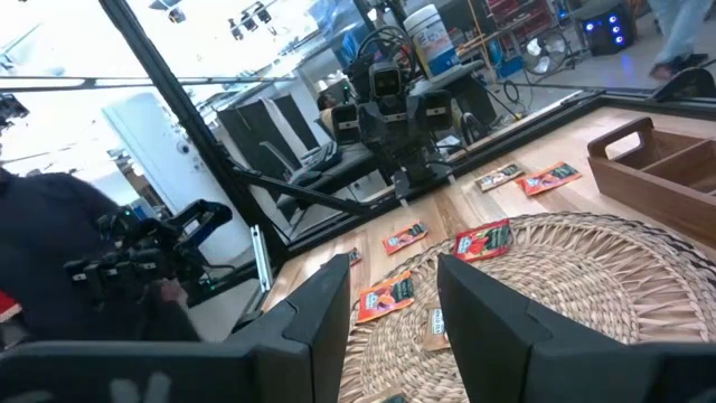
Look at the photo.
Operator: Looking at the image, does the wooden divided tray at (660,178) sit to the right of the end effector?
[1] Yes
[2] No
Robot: [1] Yes
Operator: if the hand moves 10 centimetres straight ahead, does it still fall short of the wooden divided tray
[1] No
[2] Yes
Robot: [2] Yes
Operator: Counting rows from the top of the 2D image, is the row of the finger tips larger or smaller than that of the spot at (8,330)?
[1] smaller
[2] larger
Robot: [1] smaller
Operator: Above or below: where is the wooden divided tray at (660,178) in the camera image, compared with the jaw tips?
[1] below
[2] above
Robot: [2] above
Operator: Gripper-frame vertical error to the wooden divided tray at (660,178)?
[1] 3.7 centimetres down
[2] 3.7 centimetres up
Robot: [1] 3.7 centimetres down
